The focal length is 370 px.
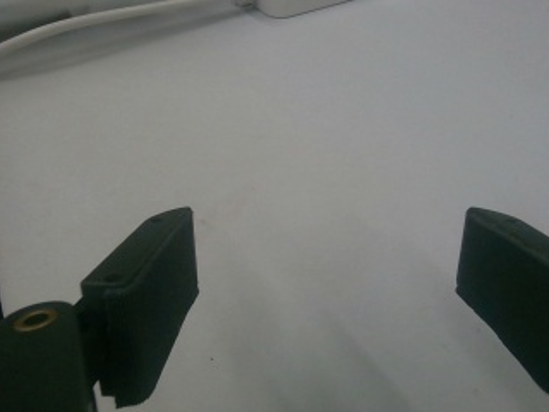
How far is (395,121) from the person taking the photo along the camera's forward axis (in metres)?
0.221

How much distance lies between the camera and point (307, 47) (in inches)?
11.52

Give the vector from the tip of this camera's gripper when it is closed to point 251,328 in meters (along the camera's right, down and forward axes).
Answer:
(-0.021, 0.039, 0.027)

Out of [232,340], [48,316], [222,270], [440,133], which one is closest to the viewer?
[48,316]

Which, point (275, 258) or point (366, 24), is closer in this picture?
point (275, 258)

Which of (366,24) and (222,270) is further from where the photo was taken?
(366,24)

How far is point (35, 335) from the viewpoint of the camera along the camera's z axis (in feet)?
0.191

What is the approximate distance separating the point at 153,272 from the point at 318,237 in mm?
105

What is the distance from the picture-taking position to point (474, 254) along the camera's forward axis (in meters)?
0.090

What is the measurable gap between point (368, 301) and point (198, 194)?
0.097 meters

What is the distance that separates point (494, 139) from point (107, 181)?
8.39 inches

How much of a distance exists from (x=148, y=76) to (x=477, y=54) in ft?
0.798

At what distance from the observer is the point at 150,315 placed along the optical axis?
0.228ft

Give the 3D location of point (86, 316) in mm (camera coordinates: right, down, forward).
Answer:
(-32, 19, 65)

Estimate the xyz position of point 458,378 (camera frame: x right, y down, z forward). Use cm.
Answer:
(6.2, 5.8, 12.2)

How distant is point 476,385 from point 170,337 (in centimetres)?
10.3

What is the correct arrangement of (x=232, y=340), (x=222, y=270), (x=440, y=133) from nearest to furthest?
(x=232, y=340), (x=222, y=270), (x=440, y=133)

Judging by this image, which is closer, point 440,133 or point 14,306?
point 14,306

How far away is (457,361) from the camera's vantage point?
12.6 cm

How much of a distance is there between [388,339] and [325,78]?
0.186 metres

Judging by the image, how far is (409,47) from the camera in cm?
28.3

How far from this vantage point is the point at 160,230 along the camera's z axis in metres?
0.082

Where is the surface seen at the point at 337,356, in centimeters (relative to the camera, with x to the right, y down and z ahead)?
(2.2, 5.3, 13.0)

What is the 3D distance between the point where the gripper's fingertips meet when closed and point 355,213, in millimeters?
67

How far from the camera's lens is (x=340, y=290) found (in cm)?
14.8

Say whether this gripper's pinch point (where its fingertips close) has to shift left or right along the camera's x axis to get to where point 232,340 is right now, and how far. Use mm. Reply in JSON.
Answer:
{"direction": "left", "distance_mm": 28}

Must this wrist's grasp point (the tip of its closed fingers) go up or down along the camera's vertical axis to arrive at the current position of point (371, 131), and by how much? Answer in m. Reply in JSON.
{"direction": "up", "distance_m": 0.050}
